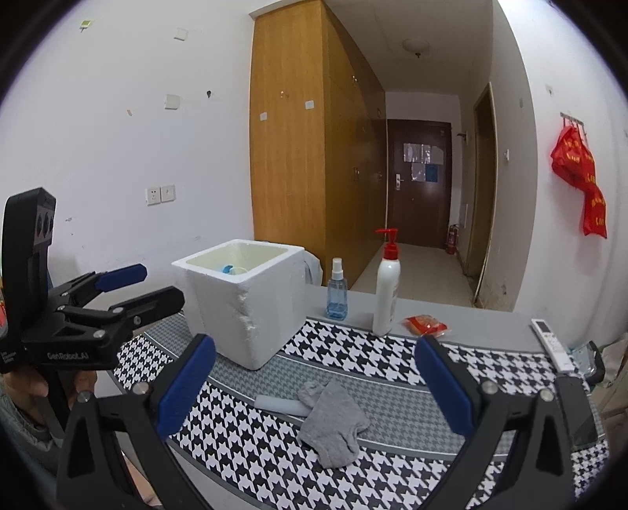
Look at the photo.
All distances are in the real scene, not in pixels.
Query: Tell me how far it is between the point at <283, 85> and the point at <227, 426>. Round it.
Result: Around 179 centimetres, point to point.
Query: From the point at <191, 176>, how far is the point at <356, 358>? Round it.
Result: ~131 centimetres
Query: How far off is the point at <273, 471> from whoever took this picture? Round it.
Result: It's roughly 19 centimetres from the lens.
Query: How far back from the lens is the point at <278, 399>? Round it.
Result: It's roughly 29 centimetres from the lens.
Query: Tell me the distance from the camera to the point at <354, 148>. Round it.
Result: Somewhere near 189 centimetres.
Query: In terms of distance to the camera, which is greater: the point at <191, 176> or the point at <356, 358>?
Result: I'd go with the point at <191, 176>.
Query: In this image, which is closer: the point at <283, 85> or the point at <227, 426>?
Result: The point at <227, 426> sits closer.
